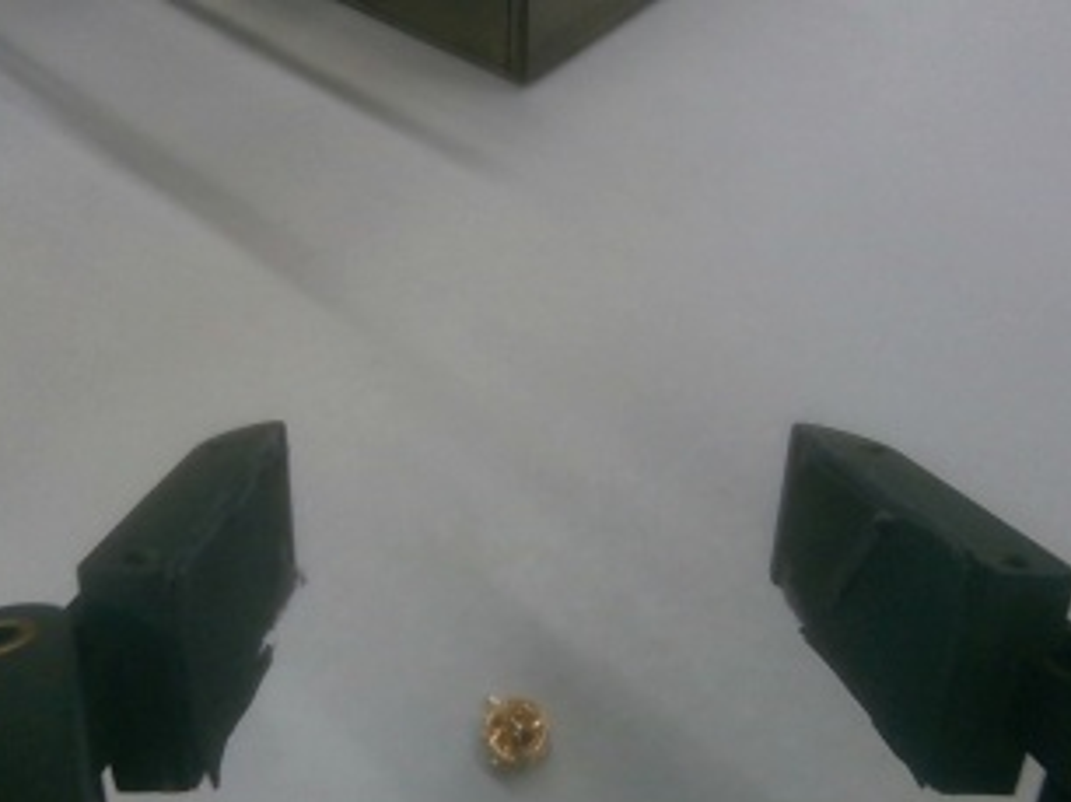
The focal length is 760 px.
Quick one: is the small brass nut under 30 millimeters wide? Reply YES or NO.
YES
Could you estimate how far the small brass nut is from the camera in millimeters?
138 millimeters
